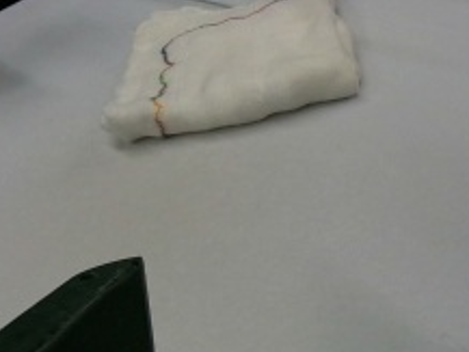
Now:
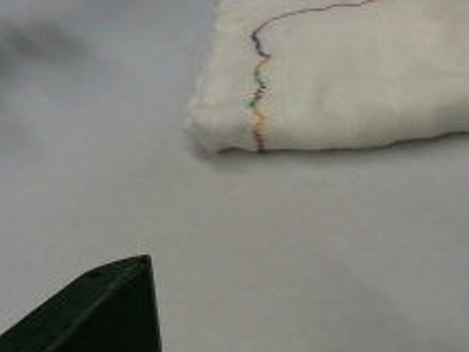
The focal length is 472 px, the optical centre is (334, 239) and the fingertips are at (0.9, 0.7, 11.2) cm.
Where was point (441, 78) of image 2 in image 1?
[297, 60]
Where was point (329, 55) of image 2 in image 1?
[217, 56]
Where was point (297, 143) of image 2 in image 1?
[190, 125]
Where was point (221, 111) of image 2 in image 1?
[129, 106]
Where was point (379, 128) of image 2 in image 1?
[249, 104]
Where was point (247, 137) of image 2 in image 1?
[151, 124]
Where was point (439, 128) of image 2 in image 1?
[297, 99]
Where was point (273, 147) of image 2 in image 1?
[174, 132]
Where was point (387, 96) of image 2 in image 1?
[256, 78]
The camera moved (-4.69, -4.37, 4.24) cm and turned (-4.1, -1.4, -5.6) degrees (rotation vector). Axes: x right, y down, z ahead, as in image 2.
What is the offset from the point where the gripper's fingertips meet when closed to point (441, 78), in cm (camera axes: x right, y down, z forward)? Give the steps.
Same point in image 1: (297, 60)
Lens distortion: small
With the camera's turn undone = (297, 60) rotated by (4.1, 1.4, 5.6) degrees = (327, 18)
Parallax in x = 327 - 441 = -114 px
Pixels from centre = 327 - 334 = -7 px
Depth = (focal length · move right - pixels from centre · move ahead) / parallax = (472 · (-4.69) - (-7) · 4.24) / (-114) = (-2213.68 - (-29.68)) / (-114) = -2184 / (-114) = 19.2 cm
Right of the camera = (x - centre x) · depth / focal length = (441 - 334) · 19.2 / 472 = 4.4 cm
Down from the camera = (y - centre y) · depth / focal length = (78 - 239) · 19.2 / 472 = -6.5 cm
Offset = (right, down, depth) - fingertips = (4.4, -6.5, 19.2) - (0.9, 0.7, 11.2) = (3.5, -7.2, 8.0) cm
Would closing now pinch that exact spot? no
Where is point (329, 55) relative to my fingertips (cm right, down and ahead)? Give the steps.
Same point in image 1: (217, 56)
Lens distortion: small
With the camera's turn undone = (217, 56) rotated by (4.1, 1.4, 5.6) degrees = (246, 7)
Parallax in x = 246 - 329 = -83 px
Pixels from centre = 246 - 334 = -88 px
Depth = (focal length · move right - pixels from centre · move ahead) / parallax = (472 · (-4.69) - (-88) · 4.24) / (-83) = (-2213.68 - (-373.12)) / (-83) = -1840.56 / (-83) = 22.2 cm
Right of the camera = (x - centre x) · depth / focal length = (329 - 334) · 22.2 / 472 = -0.2 cm
Down from the camera = (y - centre y) · depth / focal length = (55 - 239) · 22.2 / 472 = -8.7 cm
Offset = (right, down, depth) - fingertips = (-0.2, -8.7, 22.2) - (0.9, 0.7, 11.2) = (-1.1, -9.4, 11.0) cm
Would closing now pinch that exact spot? no
